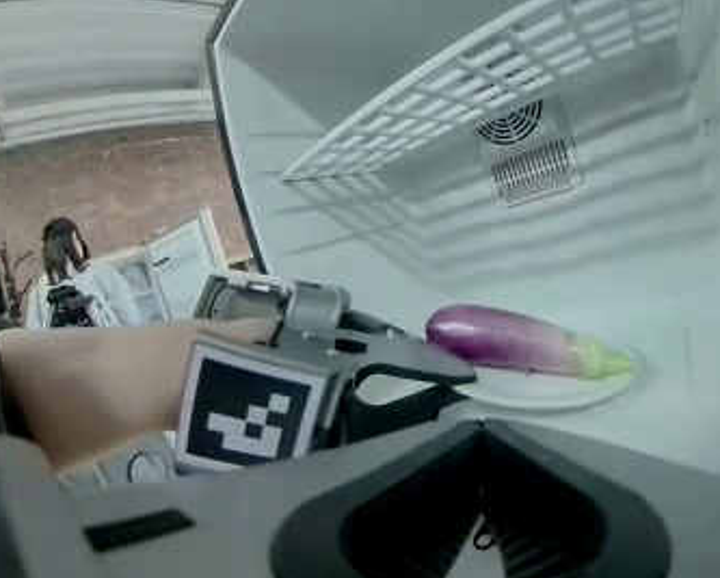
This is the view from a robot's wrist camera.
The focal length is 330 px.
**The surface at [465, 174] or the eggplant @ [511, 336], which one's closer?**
The eggplant @ [511, 336] sits closer.

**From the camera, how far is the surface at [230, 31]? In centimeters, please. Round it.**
Looks like 29 centimeters.

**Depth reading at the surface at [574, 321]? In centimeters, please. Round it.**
Depth: 30 centimeters.

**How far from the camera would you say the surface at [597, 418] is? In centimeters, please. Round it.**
The camera is 17 centimeters from the surface at [597, 418].

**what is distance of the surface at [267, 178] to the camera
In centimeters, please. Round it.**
About 33 centimeters.

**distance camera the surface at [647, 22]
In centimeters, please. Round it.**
The surface at [647, 22] sits about 12 centimeters away.

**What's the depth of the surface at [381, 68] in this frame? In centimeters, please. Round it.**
Roughly 38 centimeters from the viewpoint.

